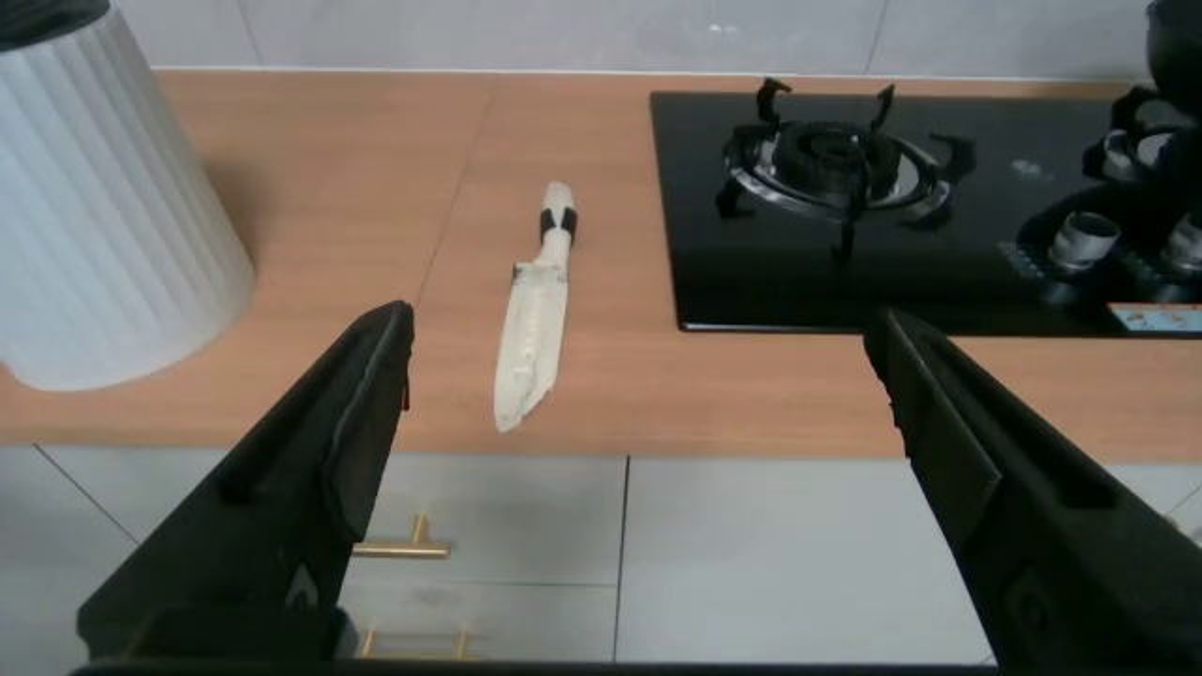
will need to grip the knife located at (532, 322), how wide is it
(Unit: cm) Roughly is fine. Somewhere near 4 cm.
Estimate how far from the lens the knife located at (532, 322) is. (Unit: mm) 414 mm from the camera.
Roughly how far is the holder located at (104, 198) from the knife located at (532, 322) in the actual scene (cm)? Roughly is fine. I get 25 cm.
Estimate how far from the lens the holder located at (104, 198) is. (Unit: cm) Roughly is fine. 34 cm, roughly.
